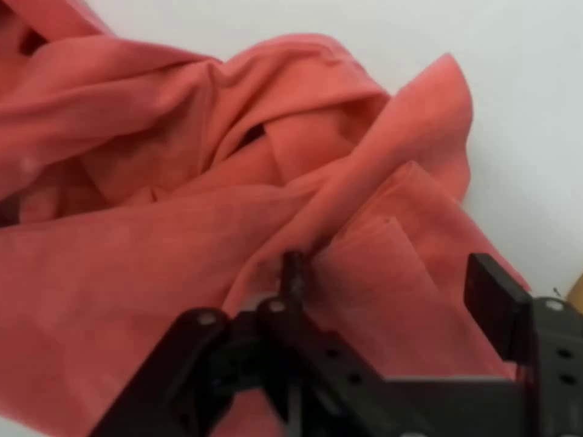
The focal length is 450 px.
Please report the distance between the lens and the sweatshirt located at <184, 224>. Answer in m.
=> Around 0.157 m.
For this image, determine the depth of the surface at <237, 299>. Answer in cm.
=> About 15.8 cm.
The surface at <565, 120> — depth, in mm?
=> Its depth is about 181 mm.
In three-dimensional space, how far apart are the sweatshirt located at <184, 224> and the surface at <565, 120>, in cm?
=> The distance is about 15.8 cm.
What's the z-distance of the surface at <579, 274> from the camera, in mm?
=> 205 mm or so.
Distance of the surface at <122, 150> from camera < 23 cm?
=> Yep
